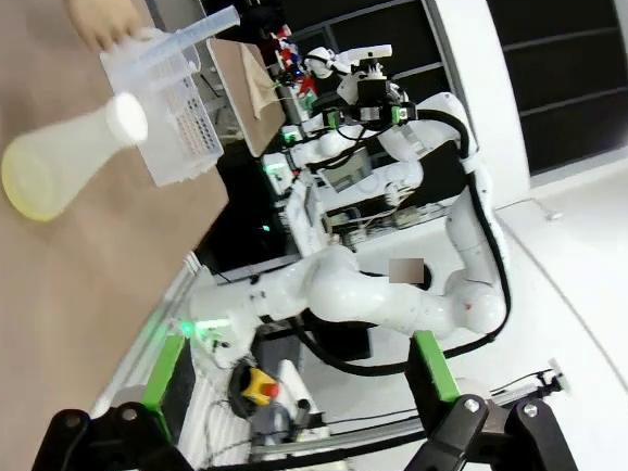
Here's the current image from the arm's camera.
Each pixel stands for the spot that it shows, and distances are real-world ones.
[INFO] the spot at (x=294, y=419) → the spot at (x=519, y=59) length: 4.57 m
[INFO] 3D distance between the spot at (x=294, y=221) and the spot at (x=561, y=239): 2.84 m
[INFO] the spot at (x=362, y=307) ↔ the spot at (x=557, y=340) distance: 2.44 m
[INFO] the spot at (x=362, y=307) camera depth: 0.77 m
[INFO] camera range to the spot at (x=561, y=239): 3.32 m
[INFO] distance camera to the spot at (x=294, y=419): 1.06 m
